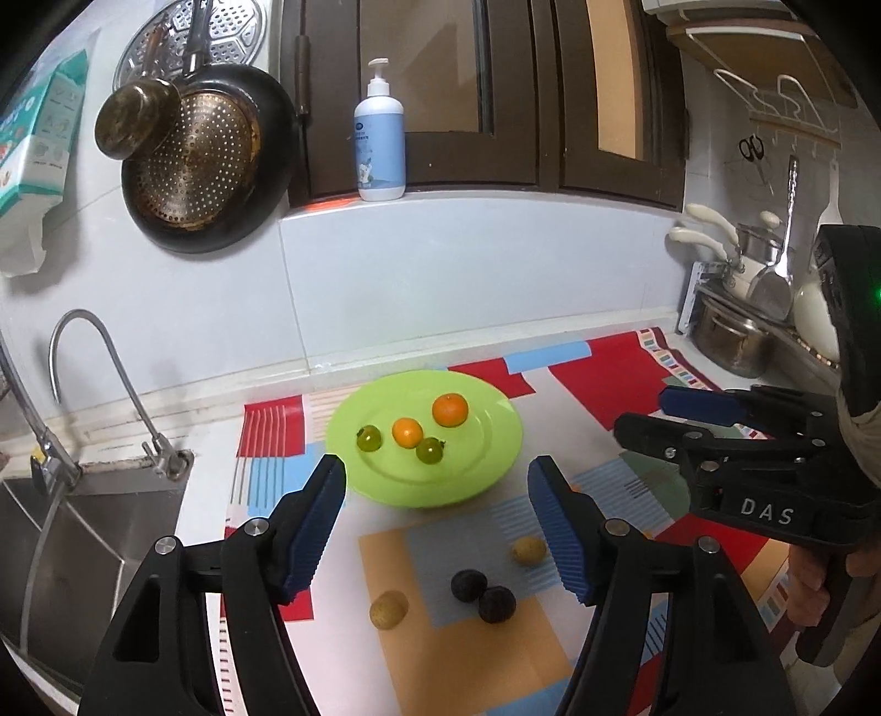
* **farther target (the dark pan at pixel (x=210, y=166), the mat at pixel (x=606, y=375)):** mat
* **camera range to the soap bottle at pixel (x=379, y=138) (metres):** 0.315
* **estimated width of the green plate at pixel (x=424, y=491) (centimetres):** 21.9
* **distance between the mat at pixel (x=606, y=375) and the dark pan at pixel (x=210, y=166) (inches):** 23.1
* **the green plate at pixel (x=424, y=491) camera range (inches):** 12.2
